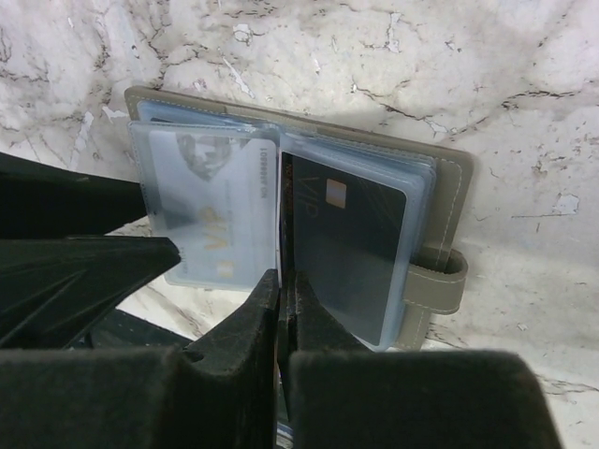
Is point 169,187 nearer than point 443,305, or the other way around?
point 443,305

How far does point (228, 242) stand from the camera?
19.8 centimetres

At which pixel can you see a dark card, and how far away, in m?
(344, 243), 0.165 m

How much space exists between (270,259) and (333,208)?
0.055 m

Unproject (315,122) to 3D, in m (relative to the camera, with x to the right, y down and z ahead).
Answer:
(0.006, -0.040, 0.160)

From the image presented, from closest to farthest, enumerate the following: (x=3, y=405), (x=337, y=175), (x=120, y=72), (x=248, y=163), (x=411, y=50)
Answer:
(x=3, y=405) → (x=411, y=50) → (x=337, y=175) → (x=248, y=163) → (x=120, y=72)

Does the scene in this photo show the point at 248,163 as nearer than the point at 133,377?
No

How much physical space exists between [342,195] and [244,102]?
0.193 ft

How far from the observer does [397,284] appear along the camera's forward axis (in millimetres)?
161

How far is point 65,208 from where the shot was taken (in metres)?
0.184

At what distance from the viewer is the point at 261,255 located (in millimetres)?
199

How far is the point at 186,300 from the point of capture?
28.2cm

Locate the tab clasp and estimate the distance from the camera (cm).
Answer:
(433,285), 15.4 cm

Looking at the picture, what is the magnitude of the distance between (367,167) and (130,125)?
0.328 ft

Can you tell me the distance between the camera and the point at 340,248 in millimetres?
168

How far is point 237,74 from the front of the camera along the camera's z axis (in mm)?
165

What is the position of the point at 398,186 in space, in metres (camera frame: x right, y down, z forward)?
(0.034, -0.013, 0.138)

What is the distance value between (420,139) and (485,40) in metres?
0.037

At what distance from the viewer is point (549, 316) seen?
0.510 feet
